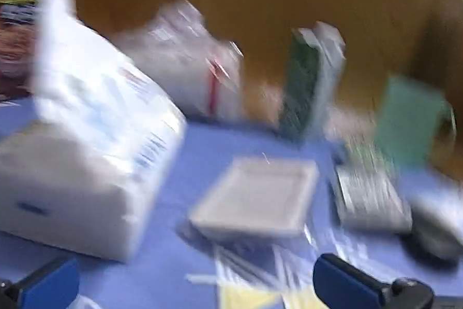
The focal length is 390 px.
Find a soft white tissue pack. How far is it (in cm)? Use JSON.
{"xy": [84, 165], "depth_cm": 16.8}
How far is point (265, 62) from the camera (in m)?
0.490
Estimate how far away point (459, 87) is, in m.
0.459
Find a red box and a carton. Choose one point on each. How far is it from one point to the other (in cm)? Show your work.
Red box: pixel (11, 9), depth ≈ 32.6 cm
Carton: pixel (313, 82), depth ≈ 39.3 cm
Gap in the image plane ≈ 31.6 cm
Depth gap = 39.3 − 32.6 = 6.7 cm
Total distance = √(gap in the image plane² + depth gap²) = √(31.6² + 6.7²) = 32.3 cm
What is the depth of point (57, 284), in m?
0.113
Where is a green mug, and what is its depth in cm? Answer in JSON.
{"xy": [408, 123], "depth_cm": 40.9}
